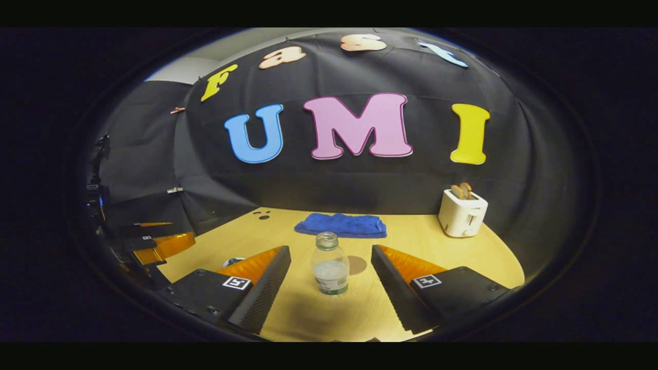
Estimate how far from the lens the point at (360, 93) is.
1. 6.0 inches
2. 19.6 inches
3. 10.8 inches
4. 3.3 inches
2
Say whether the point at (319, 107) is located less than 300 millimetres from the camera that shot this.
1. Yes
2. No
2
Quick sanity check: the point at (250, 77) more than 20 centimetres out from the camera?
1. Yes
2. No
1
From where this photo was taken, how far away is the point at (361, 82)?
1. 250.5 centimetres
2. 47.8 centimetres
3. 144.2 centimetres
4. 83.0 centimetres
2
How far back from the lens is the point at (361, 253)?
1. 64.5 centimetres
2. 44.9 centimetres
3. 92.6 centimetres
2
